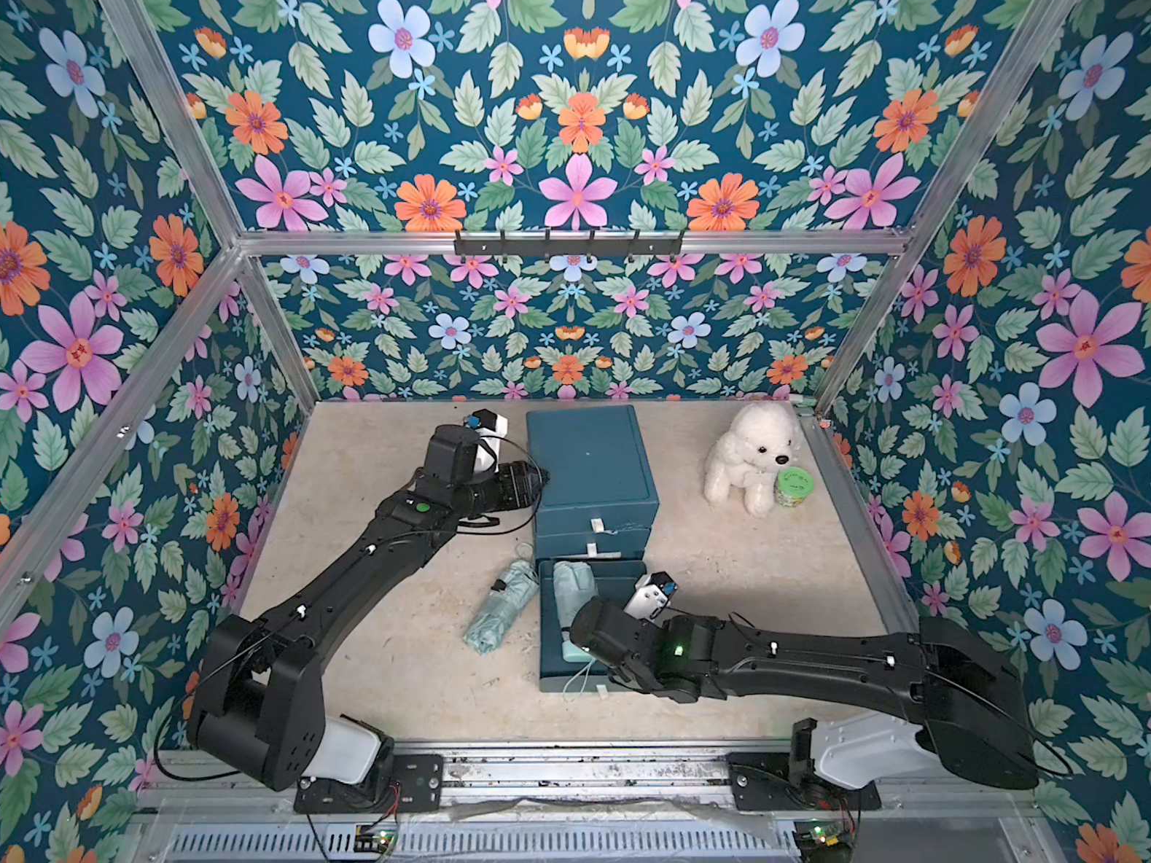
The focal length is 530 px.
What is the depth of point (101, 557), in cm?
69.9
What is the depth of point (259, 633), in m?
0.449
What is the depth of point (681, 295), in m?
1.057
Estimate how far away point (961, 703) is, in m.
0.417
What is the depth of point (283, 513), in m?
1.050
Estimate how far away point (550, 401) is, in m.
1.240
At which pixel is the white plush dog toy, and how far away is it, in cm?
(763, 439), 92.5 cm
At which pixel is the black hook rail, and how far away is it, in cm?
(591, 248), 93.6 cm
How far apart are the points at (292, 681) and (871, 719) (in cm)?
57.3
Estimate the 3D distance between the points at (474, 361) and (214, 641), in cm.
83.2
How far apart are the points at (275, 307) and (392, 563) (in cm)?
74.8
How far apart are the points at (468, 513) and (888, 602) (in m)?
0.776
